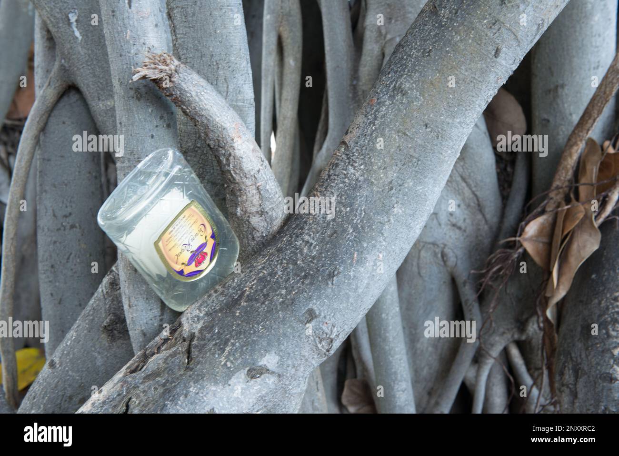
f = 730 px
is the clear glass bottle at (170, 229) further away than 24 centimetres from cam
yes

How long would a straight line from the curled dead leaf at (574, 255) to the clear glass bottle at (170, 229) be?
40.1 centimetres

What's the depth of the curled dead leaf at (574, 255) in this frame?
70.9 centimetres

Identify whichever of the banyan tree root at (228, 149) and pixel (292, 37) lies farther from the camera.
pixel (292, 37)

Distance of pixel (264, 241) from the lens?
58.1 centimetres

